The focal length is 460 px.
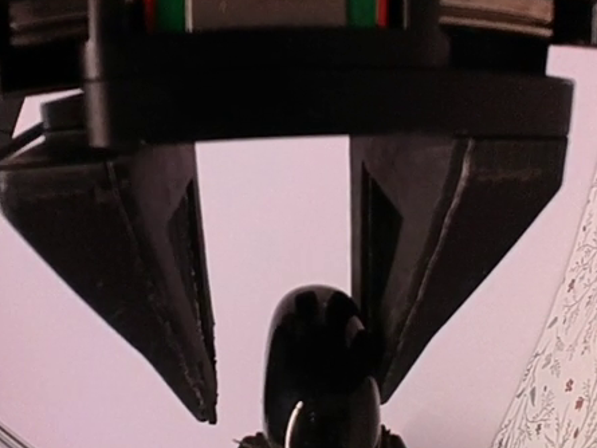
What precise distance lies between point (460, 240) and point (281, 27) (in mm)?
41

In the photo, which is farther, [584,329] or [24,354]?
[24,354]

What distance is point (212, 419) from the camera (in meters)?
0.098

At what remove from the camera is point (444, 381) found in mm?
589

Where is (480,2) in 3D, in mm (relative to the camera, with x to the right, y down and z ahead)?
(24, -30, 52)

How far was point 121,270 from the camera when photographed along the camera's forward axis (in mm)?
63

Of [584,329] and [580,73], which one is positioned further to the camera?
[580,73]

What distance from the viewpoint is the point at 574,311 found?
476 mm

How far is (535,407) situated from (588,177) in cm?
31.7

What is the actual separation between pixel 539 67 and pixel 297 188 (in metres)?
0.578

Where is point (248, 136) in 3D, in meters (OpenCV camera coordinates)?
(-0.006, -0.010, 0.053)

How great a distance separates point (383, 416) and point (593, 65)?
1.952 feet

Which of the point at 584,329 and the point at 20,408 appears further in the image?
the point at 20,408

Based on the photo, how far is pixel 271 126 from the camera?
0.052 m

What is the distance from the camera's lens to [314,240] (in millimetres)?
632

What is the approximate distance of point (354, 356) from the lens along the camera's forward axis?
81 mm

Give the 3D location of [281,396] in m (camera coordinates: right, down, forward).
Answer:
(-0.003, 0.030, 0.077)

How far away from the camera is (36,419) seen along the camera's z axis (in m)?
0.745

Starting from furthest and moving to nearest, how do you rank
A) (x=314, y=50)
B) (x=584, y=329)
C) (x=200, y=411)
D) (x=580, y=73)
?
(x=580, y=73)
(x=584, y=329)
(x=200, y=411)
(x=314, y=50)

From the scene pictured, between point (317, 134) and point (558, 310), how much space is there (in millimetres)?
591

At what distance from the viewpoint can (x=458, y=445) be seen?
1.905ft

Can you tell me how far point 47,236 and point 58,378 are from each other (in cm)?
83.7

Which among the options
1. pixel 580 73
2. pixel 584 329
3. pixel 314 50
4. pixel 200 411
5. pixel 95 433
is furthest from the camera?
pixel 95 433
